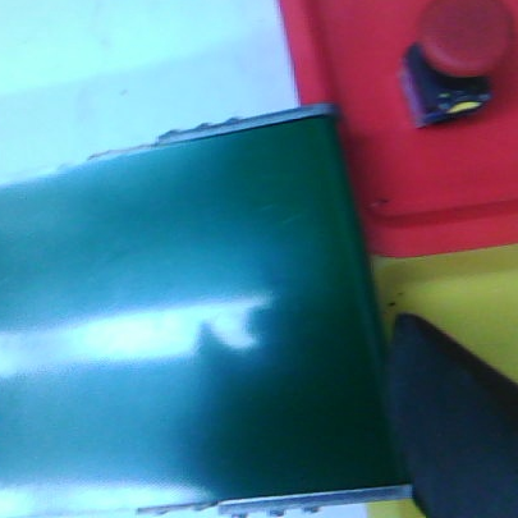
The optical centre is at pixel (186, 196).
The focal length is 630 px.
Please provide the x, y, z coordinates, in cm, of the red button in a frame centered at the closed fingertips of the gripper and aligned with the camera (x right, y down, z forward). [11.1, -10.2, 14.4]
